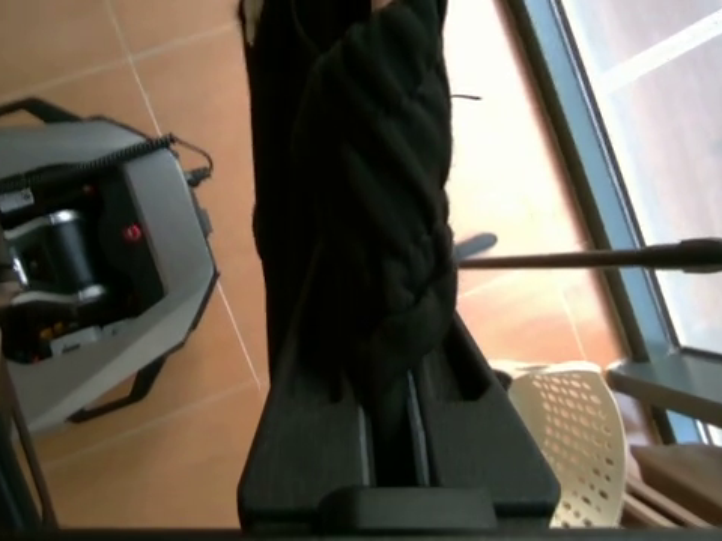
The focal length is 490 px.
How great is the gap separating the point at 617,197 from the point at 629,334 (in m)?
0.391

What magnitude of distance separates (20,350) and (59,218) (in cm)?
27.7

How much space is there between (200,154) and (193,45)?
9.97 inches

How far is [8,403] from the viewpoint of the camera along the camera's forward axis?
1.053ft

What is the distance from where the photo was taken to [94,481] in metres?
1.152

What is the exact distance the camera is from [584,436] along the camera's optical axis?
1.084 meters

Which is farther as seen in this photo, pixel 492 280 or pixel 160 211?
pixel 492 280

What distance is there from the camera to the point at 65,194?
0.856 meters

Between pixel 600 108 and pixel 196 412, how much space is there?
1328mm

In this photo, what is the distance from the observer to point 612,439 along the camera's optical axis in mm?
1058

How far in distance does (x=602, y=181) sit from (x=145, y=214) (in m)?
1.150

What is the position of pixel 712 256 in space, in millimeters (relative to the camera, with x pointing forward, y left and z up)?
(482, -335, 14)

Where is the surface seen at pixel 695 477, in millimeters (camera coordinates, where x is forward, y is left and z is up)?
(1095, -729, -452)

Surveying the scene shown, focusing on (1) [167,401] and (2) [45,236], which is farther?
(1) [167,401]

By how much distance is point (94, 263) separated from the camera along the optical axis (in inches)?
34.81

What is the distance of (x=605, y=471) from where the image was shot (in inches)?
41.45

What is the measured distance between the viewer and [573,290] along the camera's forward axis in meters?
1.364

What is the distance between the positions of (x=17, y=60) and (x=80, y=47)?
5.49 inches

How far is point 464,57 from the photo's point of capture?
1266mm

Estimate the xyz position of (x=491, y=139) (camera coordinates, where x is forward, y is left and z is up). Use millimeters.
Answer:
(1293, -338, 344)

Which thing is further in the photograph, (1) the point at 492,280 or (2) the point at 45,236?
(1) the point at 492,280
